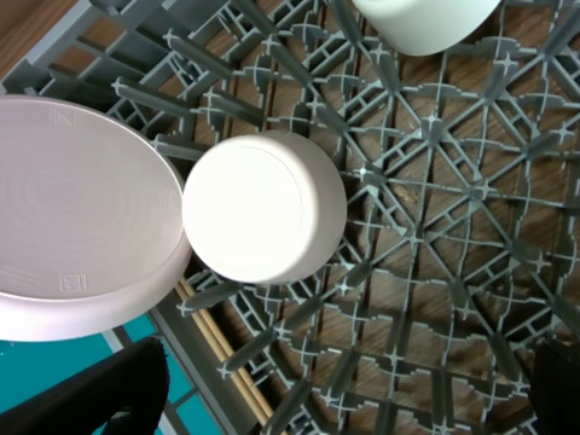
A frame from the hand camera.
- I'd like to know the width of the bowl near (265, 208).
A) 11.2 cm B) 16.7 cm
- A)
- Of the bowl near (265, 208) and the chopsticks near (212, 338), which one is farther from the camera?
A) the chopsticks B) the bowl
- A)
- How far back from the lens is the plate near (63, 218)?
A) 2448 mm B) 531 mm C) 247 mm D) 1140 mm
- C)
